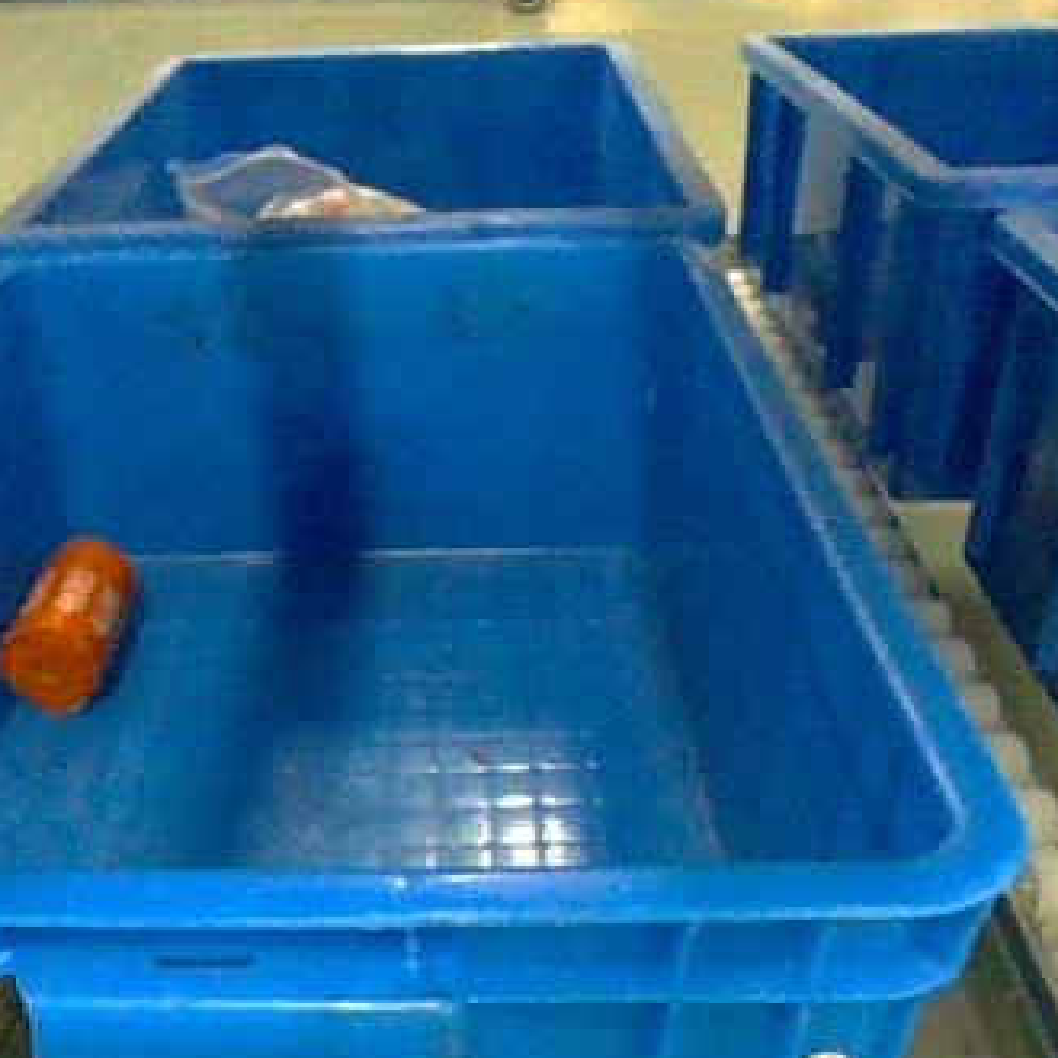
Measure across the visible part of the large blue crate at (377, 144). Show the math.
Real size ≈ 34.3 cm
Opposite edges: (77, 148), (680, 140)
Size in pixels = √((680 − 77)² + (148 − 140)²) = 603 px
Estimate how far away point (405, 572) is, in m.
0.654
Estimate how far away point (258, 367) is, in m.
0.612
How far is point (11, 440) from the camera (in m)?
0.576
